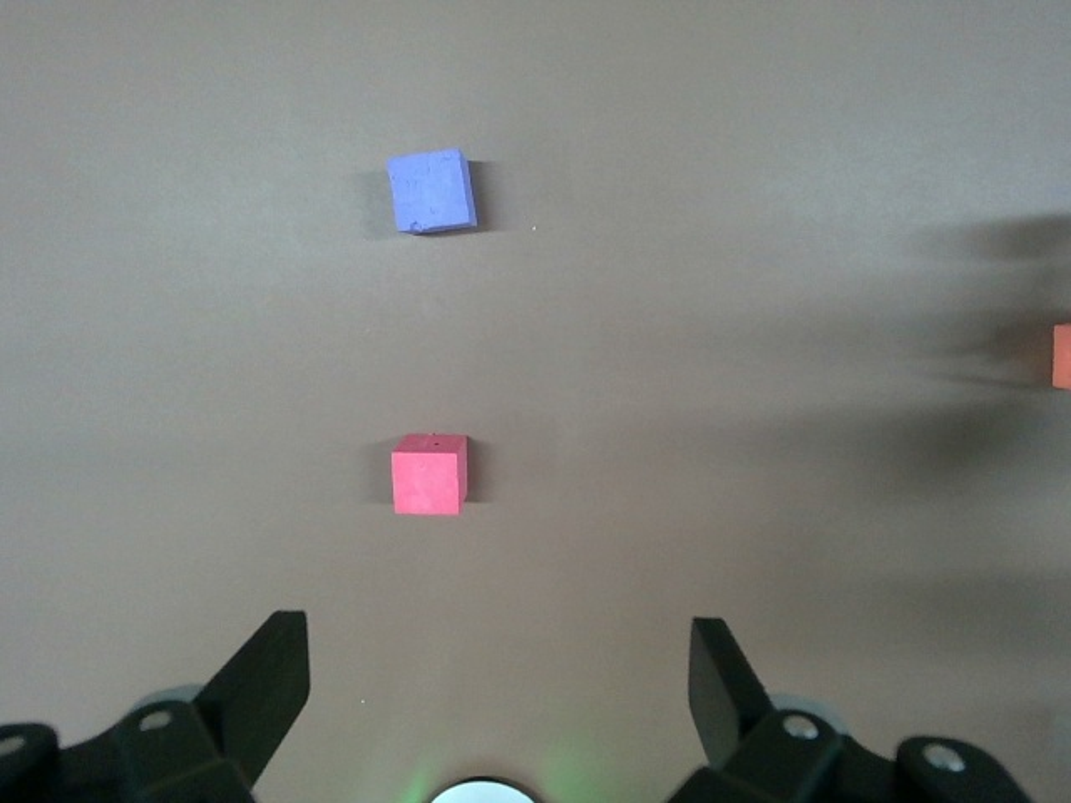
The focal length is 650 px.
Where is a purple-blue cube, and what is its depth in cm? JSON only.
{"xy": [429, 183], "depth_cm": 52.9}
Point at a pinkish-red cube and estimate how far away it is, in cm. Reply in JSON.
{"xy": [429, 464], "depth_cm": 57.9}
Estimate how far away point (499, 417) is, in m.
0.628
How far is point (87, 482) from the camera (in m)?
0.651
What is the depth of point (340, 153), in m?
0.576
